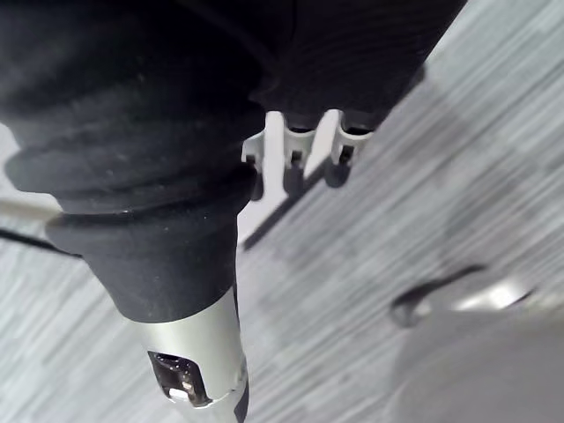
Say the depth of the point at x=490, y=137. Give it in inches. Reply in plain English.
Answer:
I'd estimate 17.3 in.
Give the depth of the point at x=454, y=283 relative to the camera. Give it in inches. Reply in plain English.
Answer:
It's roughly 17.1 in from the lens.
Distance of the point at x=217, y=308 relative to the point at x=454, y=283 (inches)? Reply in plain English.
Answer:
My estimate is 18.8 in.
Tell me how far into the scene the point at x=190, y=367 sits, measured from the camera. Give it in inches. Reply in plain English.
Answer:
Estimated at 4.6 in.
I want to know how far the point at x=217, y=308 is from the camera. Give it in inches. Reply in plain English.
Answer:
Looks like 3.0 in.
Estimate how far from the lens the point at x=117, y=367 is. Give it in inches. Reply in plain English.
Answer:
29.2 in from the camera.
